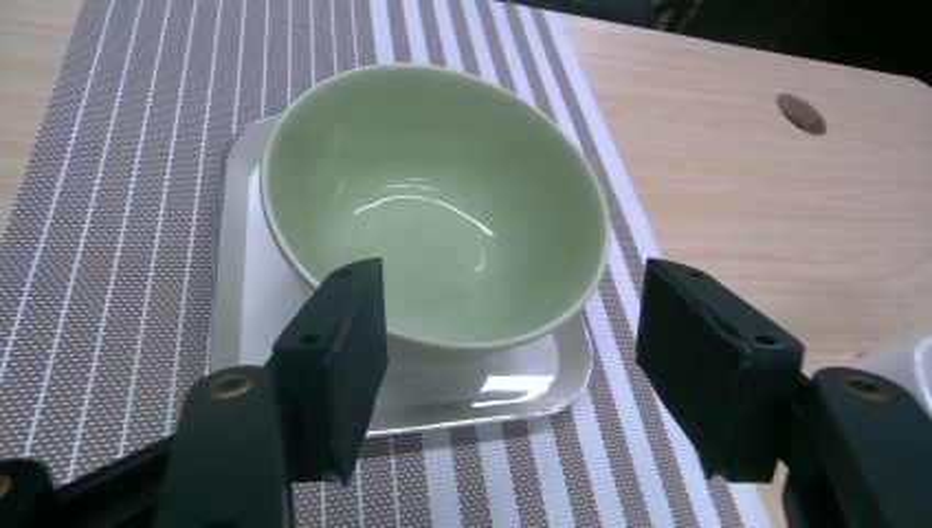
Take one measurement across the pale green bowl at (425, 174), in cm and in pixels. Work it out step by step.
Real size ≈ 11.9 cm
Edges: (288, 110), (586, 301)
Size in the image = sqrt((586 - 288)^2 + (301 - 110)^2) = 354 px
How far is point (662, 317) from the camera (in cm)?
9.3
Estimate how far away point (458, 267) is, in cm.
22.0
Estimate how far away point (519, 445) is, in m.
0.20
